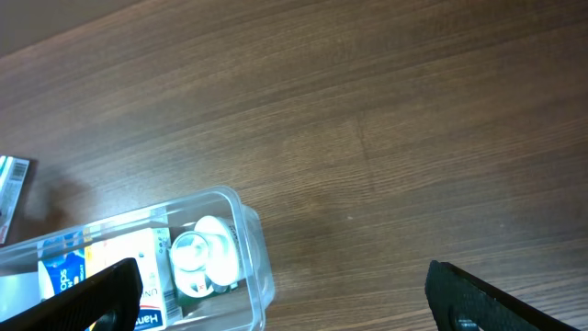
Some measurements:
Please report the distance between the fingertips and the white soap-type box at pixel (x=143, y=245). I need it in centimeters. Leave out the unit.
28.5

